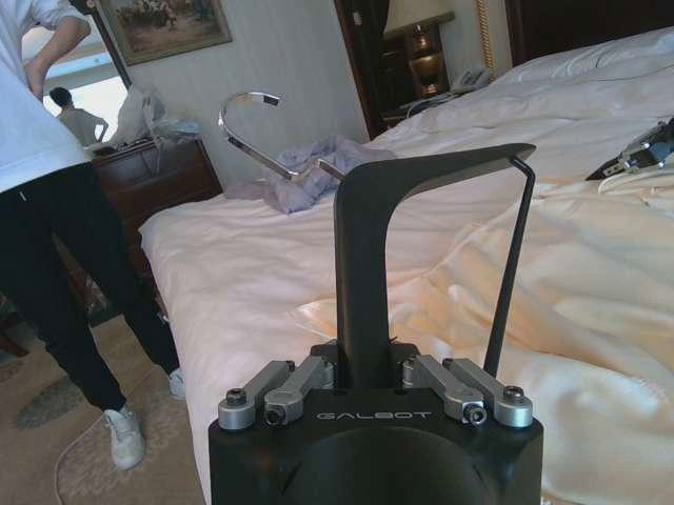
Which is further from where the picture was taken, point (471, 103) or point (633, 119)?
point (471, 103)

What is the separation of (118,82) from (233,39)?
0.921 metres

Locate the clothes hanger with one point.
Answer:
[282, 169]

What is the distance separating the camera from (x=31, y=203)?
1.072 m

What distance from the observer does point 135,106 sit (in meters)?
2.639

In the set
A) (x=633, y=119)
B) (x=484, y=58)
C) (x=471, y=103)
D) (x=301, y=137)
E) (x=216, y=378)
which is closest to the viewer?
(x=216, y=378)

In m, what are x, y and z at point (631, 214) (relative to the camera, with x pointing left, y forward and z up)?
(-0.353, 0.497, 0.054)

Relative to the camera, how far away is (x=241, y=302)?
1.982 feet

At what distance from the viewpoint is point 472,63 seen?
8.393ft

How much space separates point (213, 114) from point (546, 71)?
2.408m

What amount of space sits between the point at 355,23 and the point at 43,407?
3426 millimetres

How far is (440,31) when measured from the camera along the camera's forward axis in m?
2.657

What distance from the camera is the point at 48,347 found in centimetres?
122.9

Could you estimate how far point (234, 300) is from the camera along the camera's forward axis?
0.618 metres

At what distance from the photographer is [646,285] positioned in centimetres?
40.0

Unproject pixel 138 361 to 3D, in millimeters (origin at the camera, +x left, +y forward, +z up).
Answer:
(928, 1912, -478)

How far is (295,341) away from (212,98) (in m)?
3.202
